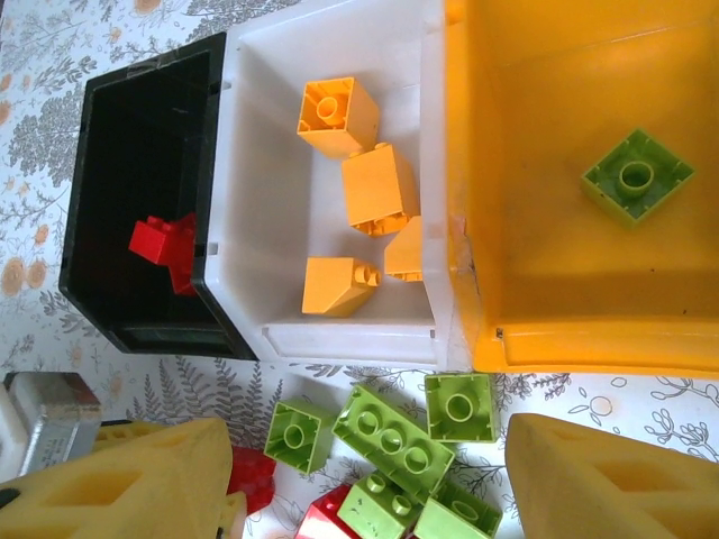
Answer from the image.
Input: If the image gets a direction arrow showing which way the green lego located at (640, 173) must move to reach the gripper, does it point right or left?
Output: left
Input: On the horizontal interval spanning the centers of the green lego located at (640, 173) and the orange lego located at (338, 115), which end, left or right, is the green lego located at (640, 173) at?
Output: right
